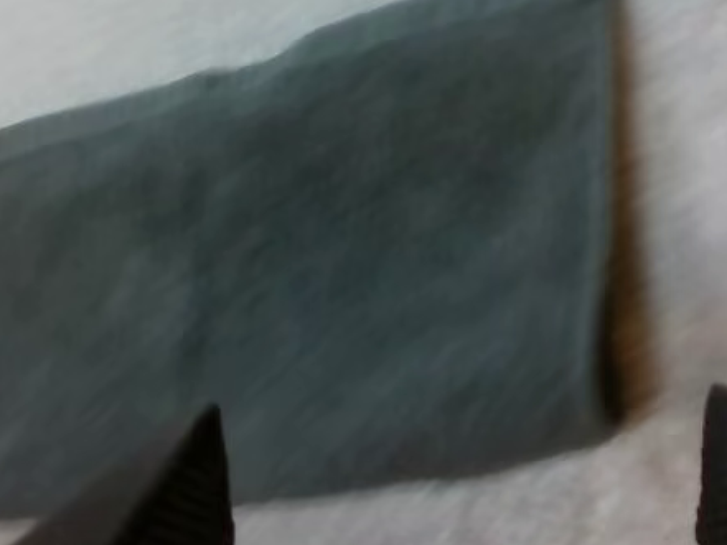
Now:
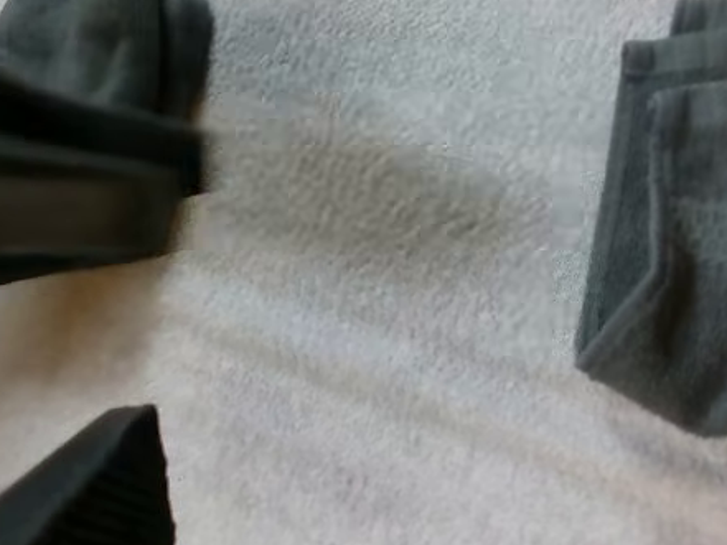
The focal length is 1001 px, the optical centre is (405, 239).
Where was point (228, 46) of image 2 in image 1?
out of view
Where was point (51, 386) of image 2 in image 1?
out of view
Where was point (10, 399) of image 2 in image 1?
out of view
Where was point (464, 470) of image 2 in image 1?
out of view
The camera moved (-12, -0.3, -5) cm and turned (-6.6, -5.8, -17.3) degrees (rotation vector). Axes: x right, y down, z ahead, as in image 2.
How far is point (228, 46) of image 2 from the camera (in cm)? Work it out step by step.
Match in image 1: out of view, so can't triangulate
Depth by eye ≈ 55.0 cm
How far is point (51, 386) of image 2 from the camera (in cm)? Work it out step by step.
Match in image 1: out of view, so can't triangulate
Depth by eye ≈ 56.5 cm
